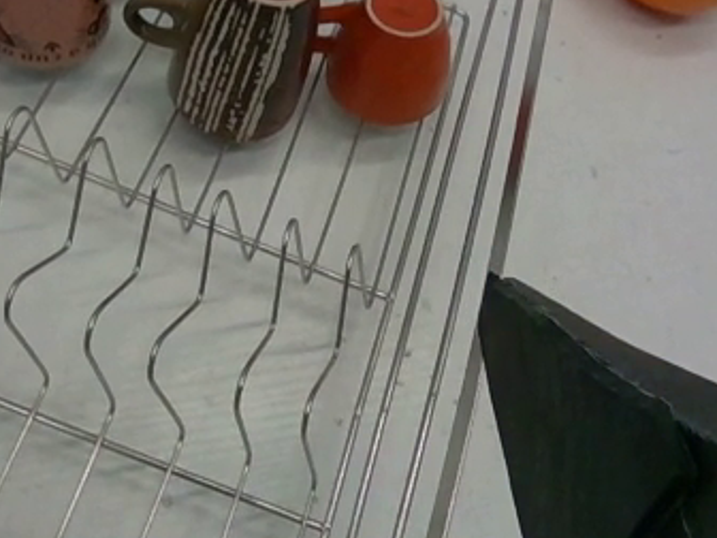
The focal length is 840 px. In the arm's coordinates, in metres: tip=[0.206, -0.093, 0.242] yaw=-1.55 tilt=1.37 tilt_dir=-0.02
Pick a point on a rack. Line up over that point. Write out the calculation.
Rack: at (190, 494)
Going straight down, the gripper lands at: (133, 533)
Offset right in the image ≈ 0.022 m
Offset up in the image ≈ 0.017 m
Image right, in the arm's axes = (cos(yaw), sin(yaw)) = (cos(-1.55), sin(-1.55)) = (0.021, -1.000)
Image up, in the arm's axes = (-sin(yaw), cos(yaw)) = (1.000, 0.021)
Move = offset right × image right + offset up × image up = 0.022 × (0.021, -1.000) + 0.017 × (1.000, 0.021) = (0.017, -0.022) m
Goal = tip + move = (0.206, -0.093) + (0.017, -0.022) = (0.223, -0.115) m
Distance to move = √(0.017² + (-0.022)²) = 0.028 m
Lined up before moving (within 0.02 m)? 0.028 ≥ 0.02, so no
